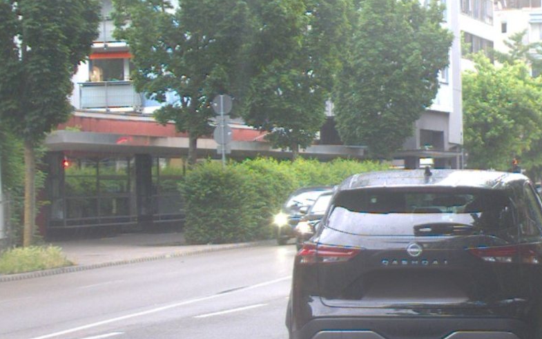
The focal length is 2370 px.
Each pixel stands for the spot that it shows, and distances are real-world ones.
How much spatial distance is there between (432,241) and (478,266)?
1.07ft

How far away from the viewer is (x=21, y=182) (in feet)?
187

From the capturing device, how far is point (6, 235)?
5285cm

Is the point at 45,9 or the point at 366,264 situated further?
the point at 45,9

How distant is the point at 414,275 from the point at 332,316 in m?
0.57

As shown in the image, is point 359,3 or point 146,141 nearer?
point 146,141

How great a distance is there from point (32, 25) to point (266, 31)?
18.2 metres

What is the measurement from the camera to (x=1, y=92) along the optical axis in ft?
172

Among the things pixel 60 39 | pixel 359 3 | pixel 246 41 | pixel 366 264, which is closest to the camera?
pixel 366 264

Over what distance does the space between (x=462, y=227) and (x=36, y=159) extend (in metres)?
43.5

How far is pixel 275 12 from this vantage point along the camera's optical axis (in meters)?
69.6

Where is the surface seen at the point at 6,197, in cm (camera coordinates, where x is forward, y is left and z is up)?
(5293, 590, -63)

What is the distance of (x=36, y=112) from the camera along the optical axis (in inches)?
1939

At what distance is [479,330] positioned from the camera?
14679 mm

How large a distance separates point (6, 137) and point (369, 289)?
39.0m

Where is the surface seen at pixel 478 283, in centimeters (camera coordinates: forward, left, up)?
(1474, -129, -71)

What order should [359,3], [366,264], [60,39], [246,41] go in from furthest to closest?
[359,3] → [246,41] → [60,39] → [366,264]

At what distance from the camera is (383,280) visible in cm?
1449

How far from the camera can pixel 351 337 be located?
48.6 feet

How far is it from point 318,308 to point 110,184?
2528 inches

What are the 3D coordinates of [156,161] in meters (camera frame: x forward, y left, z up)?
(73.41, 3.54, 0.25)

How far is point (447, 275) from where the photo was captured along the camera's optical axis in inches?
579

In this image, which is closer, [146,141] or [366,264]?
[366,264]
